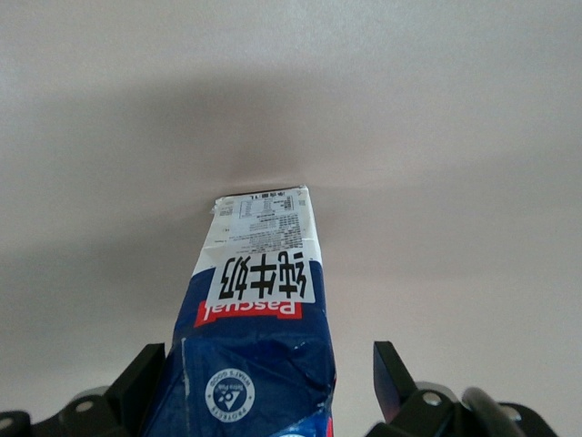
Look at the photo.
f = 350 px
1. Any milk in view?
yep
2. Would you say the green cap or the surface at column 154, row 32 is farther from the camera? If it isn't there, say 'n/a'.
n/a
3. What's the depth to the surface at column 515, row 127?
0.270 m
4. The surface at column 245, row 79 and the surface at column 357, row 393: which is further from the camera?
the surface at column 357, row 393
